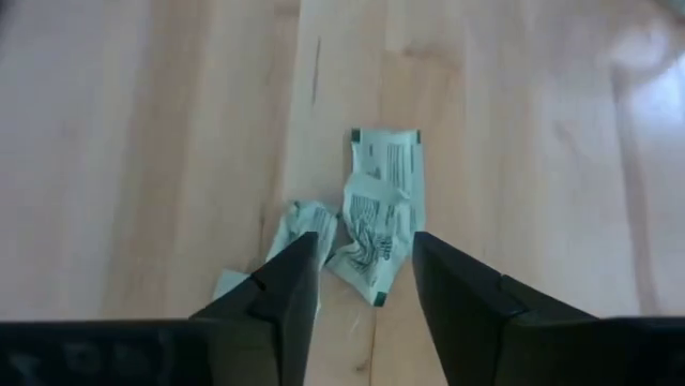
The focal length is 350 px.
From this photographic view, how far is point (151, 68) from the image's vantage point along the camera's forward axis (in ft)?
0.541

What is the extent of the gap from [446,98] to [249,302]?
0.152 m

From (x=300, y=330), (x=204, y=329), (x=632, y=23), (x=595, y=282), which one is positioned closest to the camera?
(x=204, y=329)

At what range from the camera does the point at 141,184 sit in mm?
153

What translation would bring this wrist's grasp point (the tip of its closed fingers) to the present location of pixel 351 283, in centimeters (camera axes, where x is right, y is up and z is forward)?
(-0.6, -2.1, 4.3)

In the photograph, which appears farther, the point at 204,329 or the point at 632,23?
the point at 632,23

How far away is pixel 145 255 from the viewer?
0.147m

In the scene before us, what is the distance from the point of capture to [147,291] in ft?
0.472

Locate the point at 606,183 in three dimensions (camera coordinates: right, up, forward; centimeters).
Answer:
(13.8, 0.4, 17.9)

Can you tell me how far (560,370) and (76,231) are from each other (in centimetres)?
17.2

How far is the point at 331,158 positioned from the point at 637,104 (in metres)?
0.174

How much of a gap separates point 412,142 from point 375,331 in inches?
3.49

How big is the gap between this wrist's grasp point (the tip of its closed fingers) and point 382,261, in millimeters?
44

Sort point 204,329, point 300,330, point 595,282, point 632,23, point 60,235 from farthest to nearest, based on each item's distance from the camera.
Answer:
point 632,23 > point 595,282 > point 60,235 > point 300,330 > point 204,329

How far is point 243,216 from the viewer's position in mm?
155

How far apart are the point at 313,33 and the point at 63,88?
119mm

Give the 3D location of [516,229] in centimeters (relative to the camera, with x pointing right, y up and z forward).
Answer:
(8.5, -1.9, 16.8)

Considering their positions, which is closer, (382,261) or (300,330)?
(300,330)

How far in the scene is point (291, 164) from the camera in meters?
0.163

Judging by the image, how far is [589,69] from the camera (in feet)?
0.633

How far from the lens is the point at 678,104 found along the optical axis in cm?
19.4

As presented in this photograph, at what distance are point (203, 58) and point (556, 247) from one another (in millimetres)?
195

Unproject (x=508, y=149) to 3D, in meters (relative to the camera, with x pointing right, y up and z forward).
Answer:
(0.086, 0.021, 0.177)

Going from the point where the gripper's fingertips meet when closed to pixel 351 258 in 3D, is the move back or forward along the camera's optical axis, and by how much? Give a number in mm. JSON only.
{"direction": "forward", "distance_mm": 42}

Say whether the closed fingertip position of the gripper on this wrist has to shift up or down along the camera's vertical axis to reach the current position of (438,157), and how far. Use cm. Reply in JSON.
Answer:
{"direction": "up", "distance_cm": 3.6}

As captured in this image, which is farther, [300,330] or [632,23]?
[632,23]

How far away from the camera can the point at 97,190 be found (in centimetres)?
15.0
